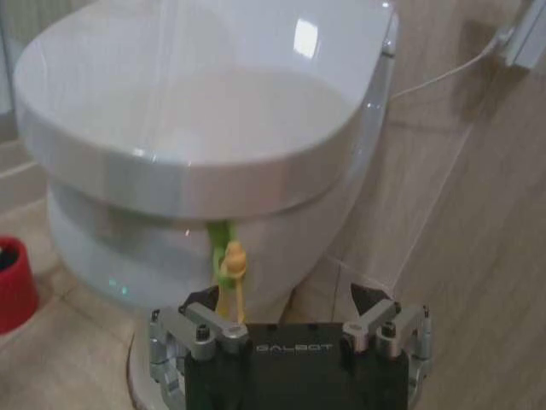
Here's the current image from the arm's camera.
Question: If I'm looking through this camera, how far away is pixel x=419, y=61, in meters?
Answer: 0.713 m

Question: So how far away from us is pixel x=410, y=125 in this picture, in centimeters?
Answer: 72.0 cm

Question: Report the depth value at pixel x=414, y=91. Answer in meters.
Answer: 0.704 m

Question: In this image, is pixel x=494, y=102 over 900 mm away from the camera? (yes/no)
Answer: no

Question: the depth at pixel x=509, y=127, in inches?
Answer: 20.8 in

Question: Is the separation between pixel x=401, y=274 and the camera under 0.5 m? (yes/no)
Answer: no

